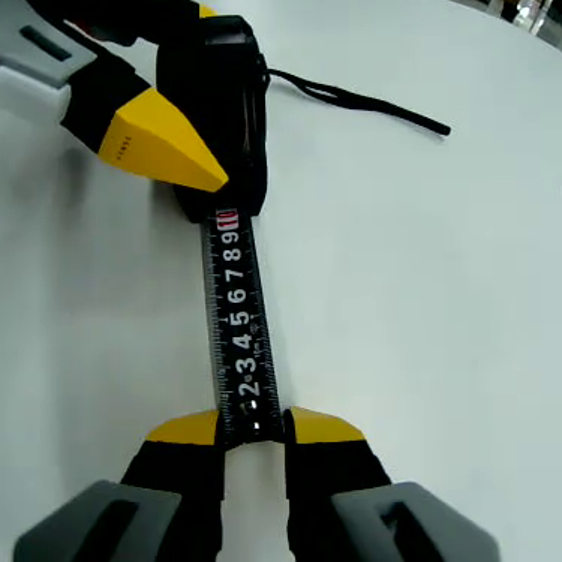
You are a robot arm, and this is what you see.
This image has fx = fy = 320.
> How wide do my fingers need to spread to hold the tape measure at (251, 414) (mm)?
22 millimetres
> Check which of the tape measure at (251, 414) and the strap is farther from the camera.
The strap
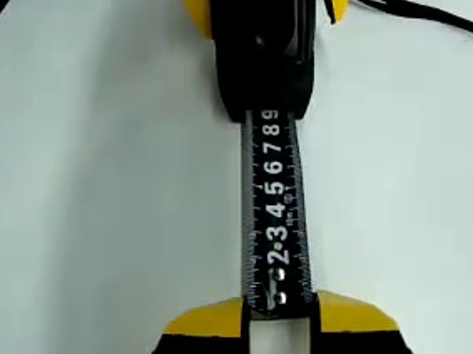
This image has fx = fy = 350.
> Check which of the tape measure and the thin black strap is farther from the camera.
The thin black strap
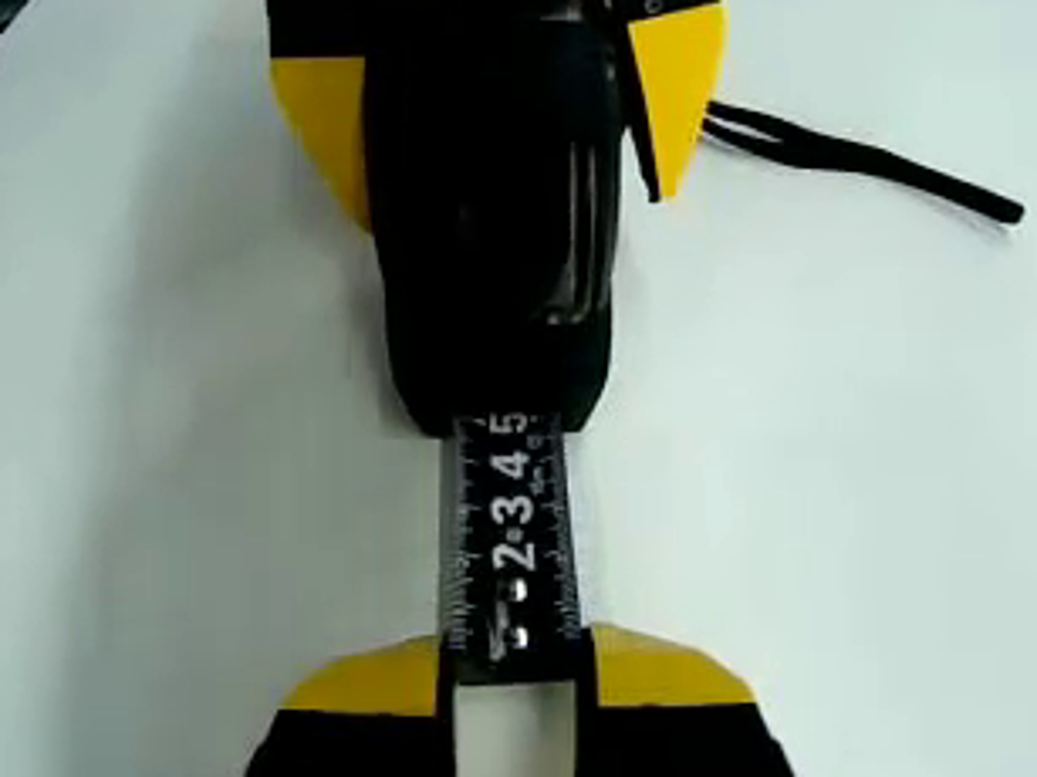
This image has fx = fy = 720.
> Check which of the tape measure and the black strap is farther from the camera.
The black strap
